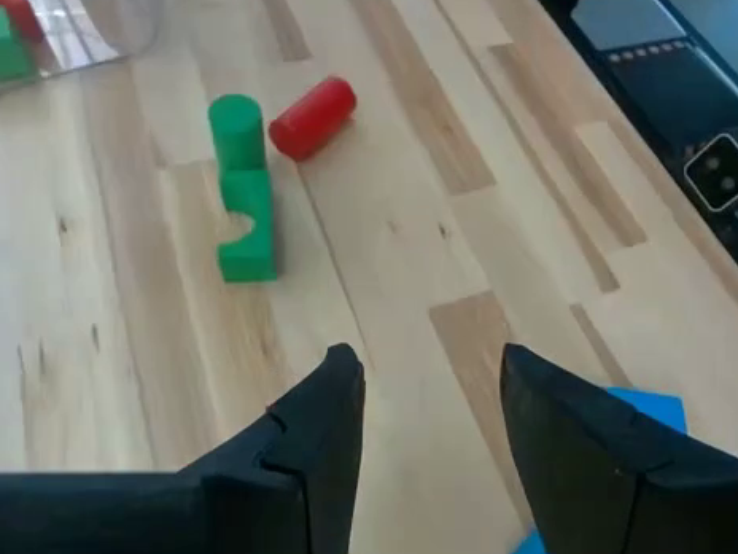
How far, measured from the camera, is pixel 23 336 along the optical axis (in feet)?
0.91

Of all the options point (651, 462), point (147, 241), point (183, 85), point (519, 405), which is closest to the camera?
point (651, 462)

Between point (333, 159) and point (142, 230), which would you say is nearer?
point (142, 230)

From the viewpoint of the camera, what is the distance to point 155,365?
0.907 ft

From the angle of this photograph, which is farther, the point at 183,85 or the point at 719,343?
the point at 183,85

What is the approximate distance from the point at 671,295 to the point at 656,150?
13.1 centimetres

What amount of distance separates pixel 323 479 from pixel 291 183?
295 millimetres

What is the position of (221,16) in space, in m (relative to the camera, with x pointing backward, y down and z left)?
(-0.414, -0.207, 0.117)

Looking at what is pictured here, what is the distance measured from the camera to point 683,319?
329 mm

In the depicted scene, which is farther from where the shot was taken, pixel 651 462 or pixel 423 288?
pixel 423 288

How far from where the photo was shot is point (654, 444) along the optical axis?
63mm

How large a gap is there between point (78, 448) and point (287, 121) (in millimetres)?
219

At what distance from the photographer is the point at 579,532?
0.07 m

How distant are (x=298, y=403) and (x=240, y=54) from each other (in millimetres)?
381

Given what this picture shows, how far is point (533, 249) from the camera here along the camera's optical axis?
34.1 cm

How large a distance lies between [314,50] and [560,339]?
28.7 centimetres

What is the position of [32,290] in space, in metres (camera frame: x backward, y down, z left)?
(-0.289, 0.008, 0.187)

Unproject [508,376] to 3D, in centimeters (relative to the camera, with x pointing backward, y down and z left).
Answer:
(-9.9, 1.9, -2.7)

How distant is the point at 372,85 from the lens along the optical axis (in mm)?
397

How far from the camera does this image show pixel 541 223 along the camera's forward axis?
352 millimetres

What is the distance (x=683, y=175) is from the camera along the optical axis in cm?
37.7

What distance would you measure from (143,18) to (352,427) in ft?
1.39

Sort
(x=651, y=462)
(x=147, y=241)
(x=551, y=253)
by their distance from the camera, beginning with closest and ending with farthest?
1. (x=651, y=462)
2. (x=147, y=241)
3. (x=551, y=253)
